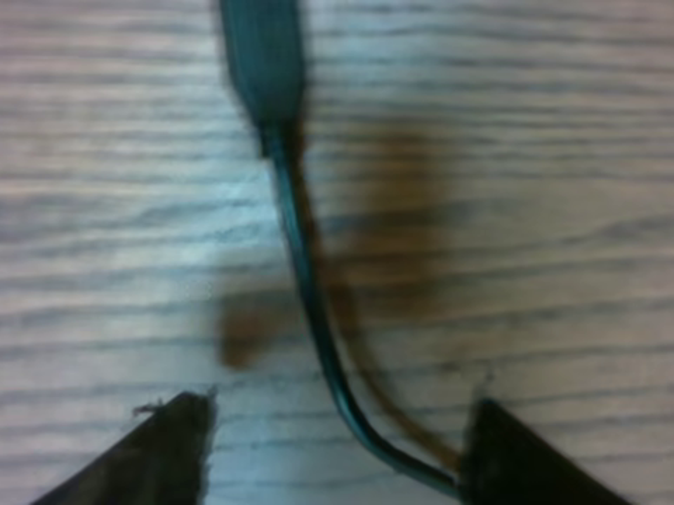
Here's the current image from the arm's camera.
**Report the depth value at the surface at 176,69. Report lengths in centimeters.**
9.7 cm

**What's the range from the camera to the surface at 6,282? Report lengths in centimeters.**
10.8 cm

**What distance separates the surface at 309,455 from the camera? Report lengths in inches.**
4.6 in

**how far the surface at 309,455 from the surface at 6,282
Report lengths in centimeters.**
8.4 cm

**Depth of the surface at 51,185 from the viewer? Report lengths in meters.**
0.103 m

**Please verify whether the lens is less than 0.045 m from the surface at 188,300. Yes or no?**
No

